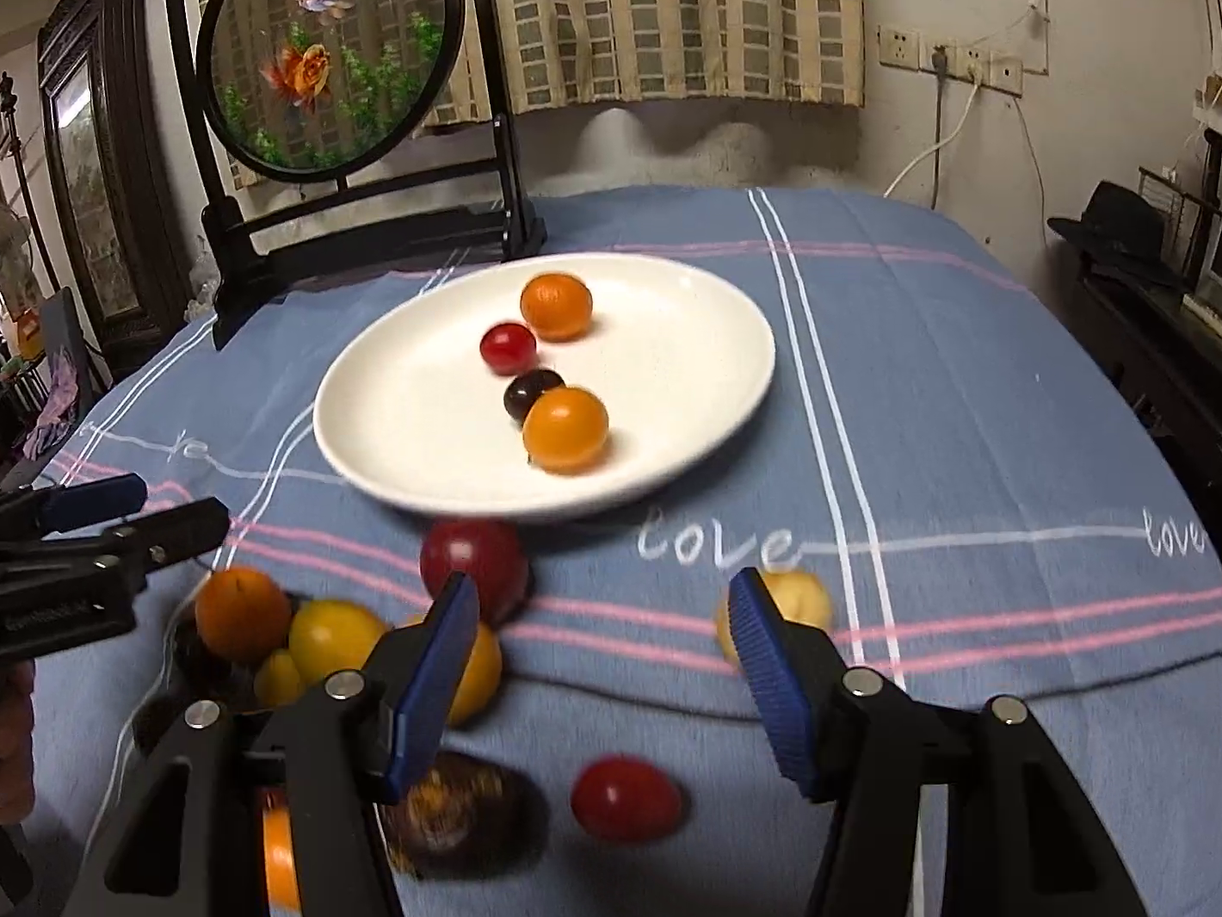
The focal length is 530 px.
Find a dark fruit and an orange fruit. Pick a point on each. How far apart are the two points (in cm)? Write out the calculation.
Dark fruit: at (520, 394), depth ≈ 25.0 cm
Orange fruit: at (558, 305), depth ≈ 31.4 cm
Gap across the image ≈ 6.2 cm
Depth gap = 31.4 − 25.0 = 6.4 cm
Total distance = √(gap across the image² + depth gap²) = √(6.2² + 6.4²) = 8.9 cm
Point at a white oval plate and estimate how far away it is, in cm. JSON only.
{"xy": [678, 351], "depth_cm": 30.3}
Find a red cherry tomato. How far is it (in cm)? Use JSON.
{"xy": [625, 799], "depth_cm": 11.8}
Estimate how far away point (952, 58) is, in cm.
65.6
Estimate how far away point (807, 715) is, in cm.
6.9
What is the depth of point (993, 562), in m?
0.167
